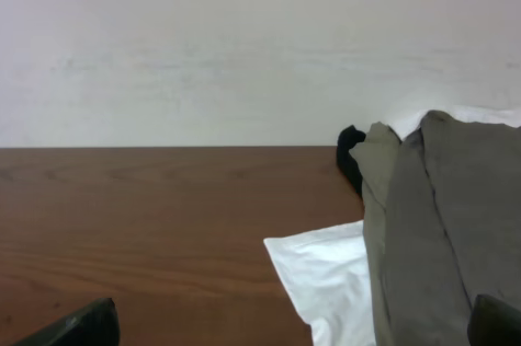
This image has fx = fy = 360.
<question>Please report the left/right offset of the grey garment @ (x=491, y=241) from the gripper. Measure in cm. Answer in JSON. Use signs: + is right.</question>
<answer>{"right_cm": 18}</answer>
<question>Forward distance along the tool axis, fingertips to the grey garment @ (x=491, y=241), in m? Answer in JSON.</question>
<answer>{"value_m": 0.20}</answer>
